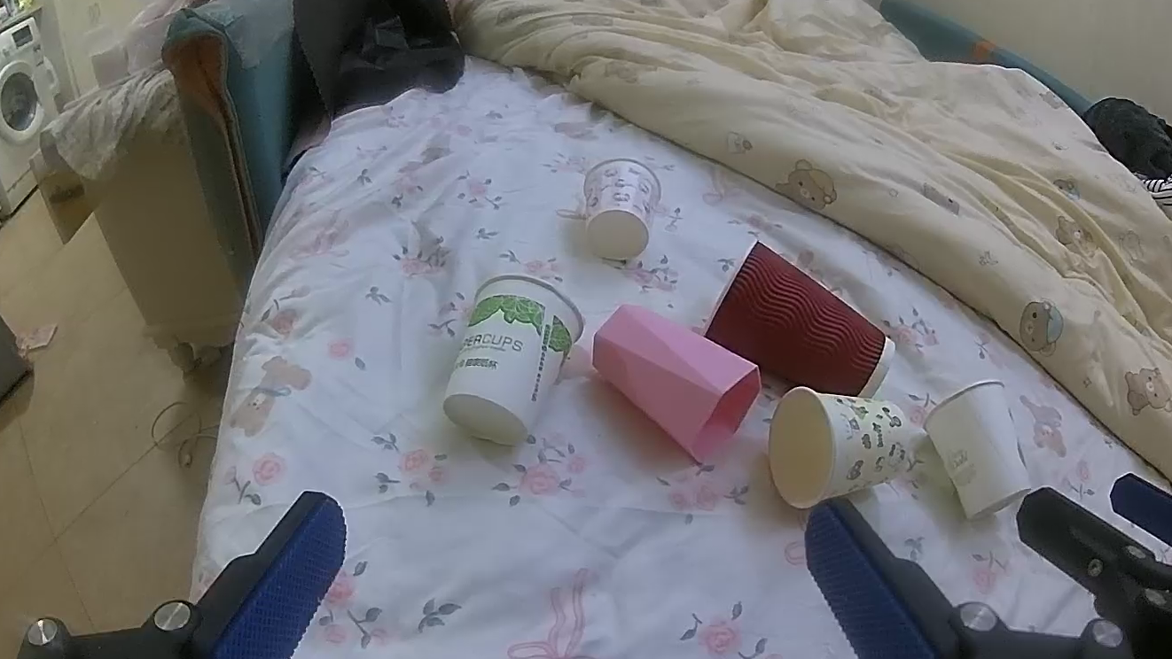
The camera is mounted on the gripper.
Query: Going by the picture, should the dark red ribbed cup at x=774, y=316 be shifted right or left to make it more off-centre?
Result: Right
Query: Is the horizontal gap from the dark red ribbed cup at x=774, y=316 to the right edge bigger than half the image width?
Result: No
